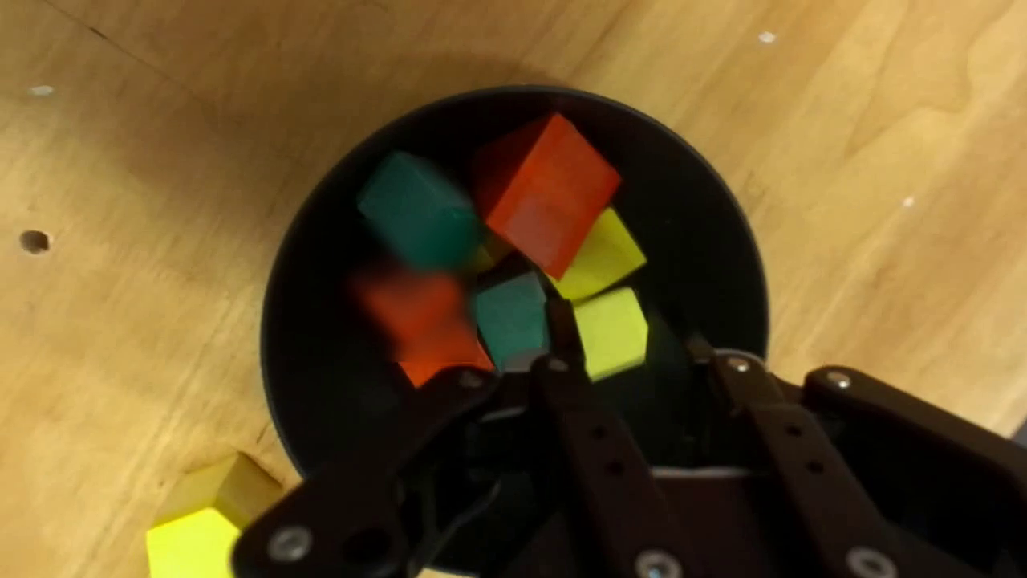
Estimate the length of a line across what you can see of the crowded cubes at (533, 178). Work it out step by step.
Real size ≈ 4.4 cm
Endpoints: (489, 144), (593, 225)
Apparent size = √((593 - 489)² + (225 - 144)²) = 132 px
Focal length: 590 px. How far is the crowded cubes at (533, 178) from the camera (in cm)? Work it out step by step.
Distance from the camera = focal length · real size / apparent size = 590 · 4.4 / 132 = 19.7 cm
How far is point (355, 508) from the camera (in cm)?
8.5
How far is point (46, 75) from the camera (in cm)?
20.9
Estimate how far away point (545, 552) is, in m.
0.080
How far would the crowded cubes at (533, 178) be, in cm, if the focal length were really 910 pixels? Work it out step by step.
Distance from the camera = focal length · real size / apparent size = 910 · 4.4 / 132 = 30.3 cm
